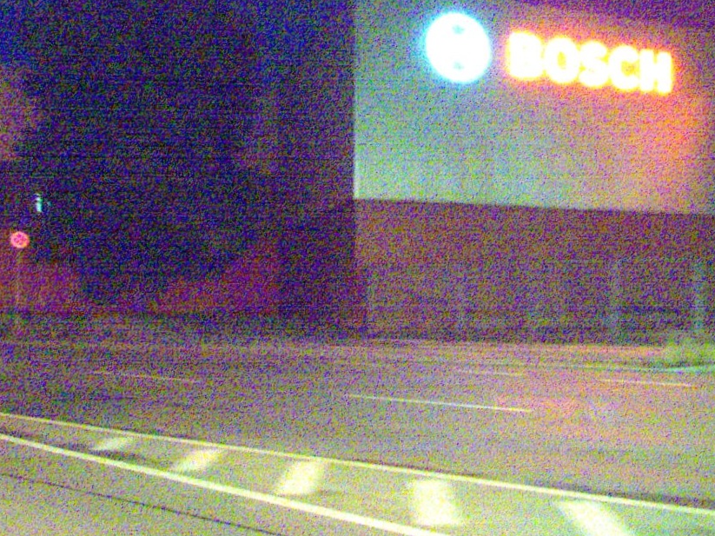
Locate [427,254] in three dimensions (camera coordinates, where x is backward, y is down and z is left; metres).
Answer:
(-29.71, -0.42, -2.44)

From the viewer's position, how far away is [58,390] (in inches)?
554

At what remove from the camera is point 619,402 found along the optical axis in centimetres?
1070

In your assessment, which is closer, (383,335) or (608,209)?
(383,335)

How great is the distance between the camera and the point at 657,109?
32.2 metres

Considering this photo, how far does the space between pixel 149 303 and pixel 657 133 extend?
24695 mm

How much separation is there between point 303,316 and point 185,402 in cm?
2572

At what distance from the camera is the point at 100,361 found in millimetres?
19213

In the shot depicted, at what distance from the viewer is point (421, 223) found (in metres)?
29.7

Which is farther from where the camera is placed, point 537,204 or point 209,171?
point 209,171

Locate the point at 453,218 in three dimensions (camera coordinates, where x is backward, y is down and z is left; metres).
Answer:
(-30.00, -1.68, -3.36)

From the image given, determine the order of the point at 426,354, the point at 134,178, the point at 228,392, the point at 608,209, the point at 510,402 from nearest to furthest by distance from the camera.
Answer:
the point at 510,402 → the point at 228,392 → the point at 426,354 → the point at 608,209 → the point at 134,178

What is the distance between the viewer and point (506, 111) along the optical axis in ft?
100

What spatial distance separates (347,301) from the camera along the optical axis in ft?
99.3

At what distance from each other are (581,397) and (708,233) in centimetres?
2410

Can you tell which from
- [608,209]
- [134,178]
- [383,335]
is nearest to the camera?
[383,335]

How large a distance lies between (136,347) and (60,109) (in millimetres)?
13732

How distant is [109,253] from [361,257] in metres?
11.9

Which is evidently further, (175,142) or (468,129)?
(175,142)

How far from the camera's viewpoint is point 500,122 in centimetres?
3050

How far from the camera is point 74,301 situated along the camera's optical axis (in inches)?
1670

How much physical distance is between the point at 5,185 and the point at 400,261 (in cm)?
2136

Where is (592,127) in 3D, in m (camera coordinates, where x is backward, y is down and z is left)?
(-31.53, -5.15, -8.78)
